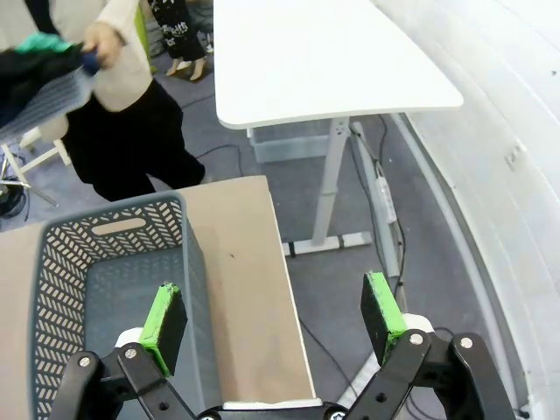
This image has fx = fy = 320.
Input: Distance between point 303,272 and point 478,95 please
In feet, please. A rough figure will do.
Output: 4 feet
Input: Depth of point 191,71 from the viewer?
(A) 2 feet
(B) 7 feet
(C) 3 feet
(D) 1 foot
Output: B
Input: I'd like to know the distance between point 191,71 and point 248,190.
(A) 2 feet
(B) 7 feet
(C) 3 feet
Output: B
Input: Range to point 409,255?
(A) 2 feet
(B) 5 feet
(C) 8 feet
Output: B
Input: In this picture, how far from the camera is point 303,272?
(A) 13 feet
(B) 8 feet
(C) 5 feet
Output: C
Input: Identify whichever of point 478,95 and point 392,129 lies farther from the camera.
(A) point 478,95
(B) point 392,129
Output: B
